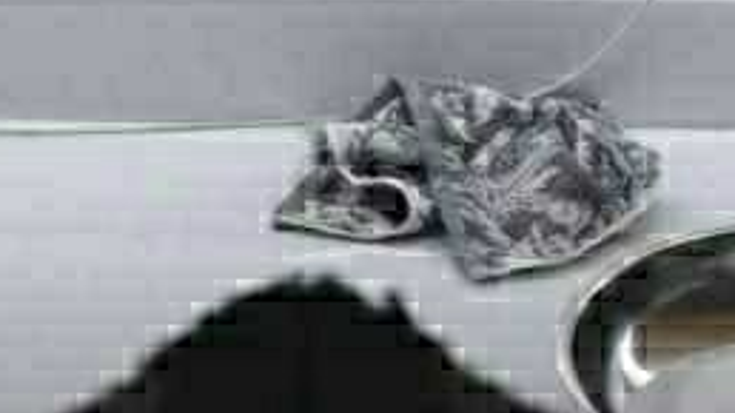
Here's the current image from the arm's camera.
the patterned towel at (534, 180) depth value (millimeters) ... 1148
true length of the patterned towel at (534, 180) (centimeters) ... 20.4
